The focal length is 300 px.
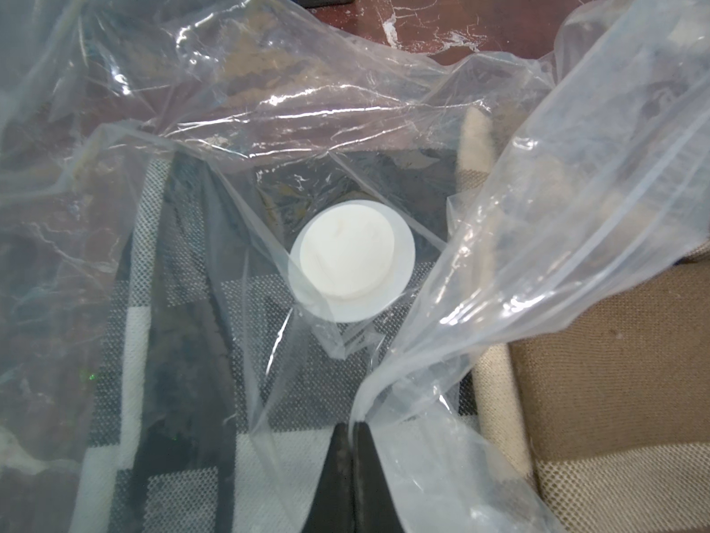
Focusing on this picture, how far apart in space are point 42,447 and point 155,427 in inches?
2.62

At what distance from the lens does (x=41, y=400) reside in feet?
0.522

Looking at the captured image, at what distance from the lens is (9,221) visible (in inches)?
7.36

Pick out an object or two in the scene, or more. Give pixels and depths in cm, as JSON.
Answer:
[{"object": "grey-and-white checked blanket", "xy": [183, 489], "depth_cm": 13.9}]

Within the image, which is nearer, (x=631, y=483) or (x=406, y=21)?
(x=631, y=483)

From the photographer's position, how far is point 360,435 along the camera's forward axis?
8.5cm

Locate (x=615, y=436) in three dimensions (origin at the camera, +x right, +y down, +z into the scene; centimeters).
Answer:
(12.5, 7.6, 14.5)

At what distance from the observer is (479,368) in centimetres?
14.8

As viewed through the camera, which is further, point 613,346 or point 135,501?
point 613,346

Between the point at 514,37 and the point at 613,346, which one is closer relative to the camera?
the point at 613,346

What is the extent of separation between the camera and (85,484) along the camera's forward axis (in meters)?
0.144

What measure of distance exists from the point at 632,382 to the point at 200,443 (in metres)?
0.222

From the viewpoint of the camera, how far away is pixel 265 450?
5.77 inches

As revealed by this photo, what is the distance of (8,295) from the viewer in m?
0.175

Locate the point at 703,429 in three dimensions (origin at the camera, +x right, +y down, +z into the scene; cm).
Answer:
(17.3, 7.6, 15.1)

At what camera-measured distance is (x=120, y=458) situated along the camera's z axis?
144 mm

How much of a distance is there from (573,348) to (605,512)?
6.5cm

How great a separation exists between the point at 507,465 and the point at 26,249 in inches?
11.60
